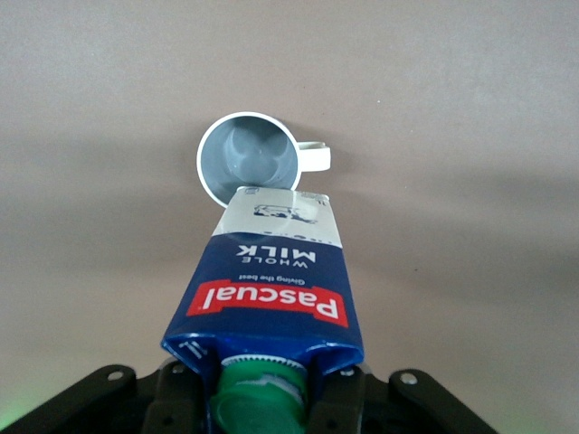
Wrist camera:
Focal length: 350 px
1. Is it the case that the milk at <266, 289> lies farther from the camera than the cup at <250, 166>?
No
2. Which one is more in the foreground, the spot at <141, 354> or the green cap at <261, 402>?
green cap at <261, 402>
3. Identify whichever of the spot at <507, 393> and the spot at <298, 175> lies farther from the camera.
spot at <507, 393>
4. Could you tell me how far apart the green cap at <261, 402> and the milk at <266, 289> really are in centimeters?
3.6
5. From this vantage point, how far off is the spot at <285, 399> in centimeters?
10.2
